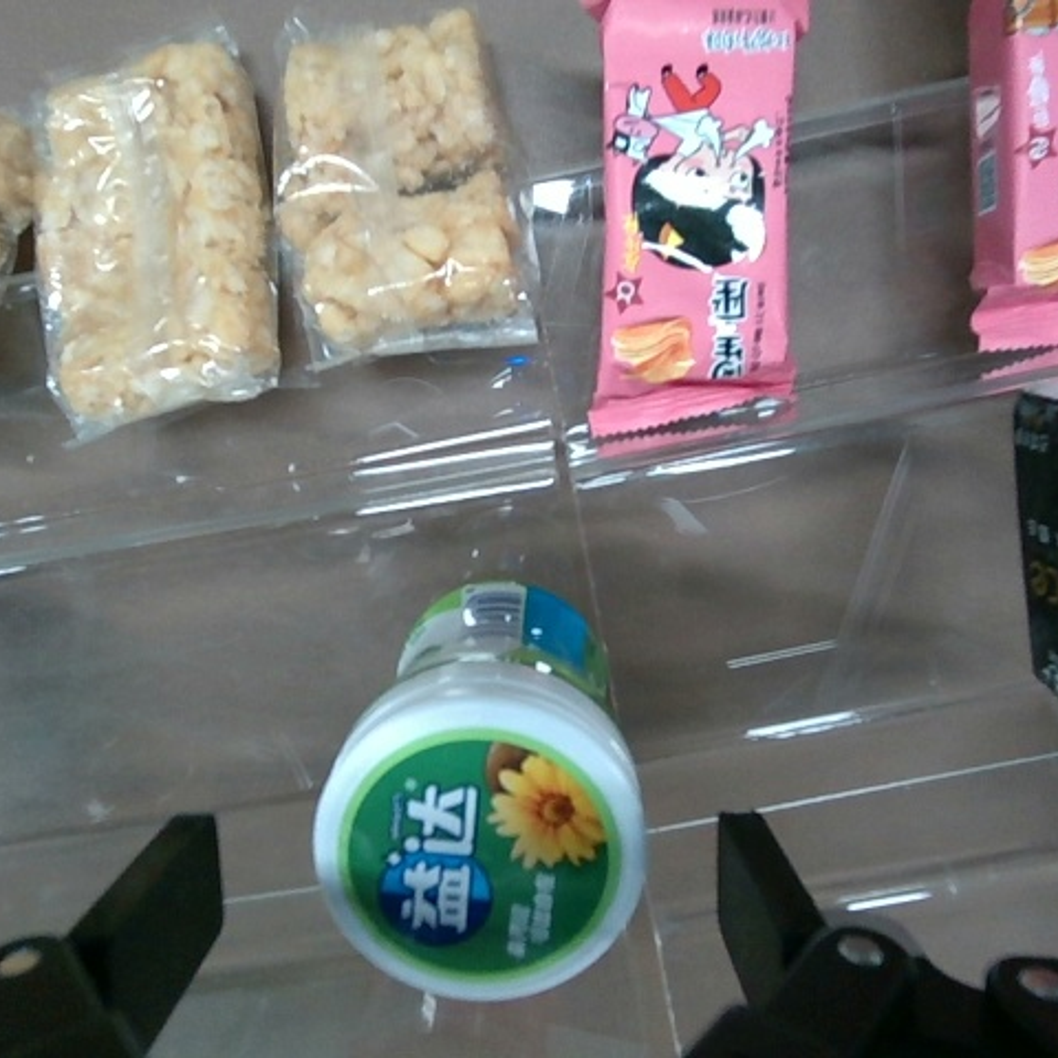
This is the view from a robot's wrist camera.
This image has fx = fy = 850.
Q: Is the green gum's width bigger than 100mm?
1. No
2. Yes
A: 1
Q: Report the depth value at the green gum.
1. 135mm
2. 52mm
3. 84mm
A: 1
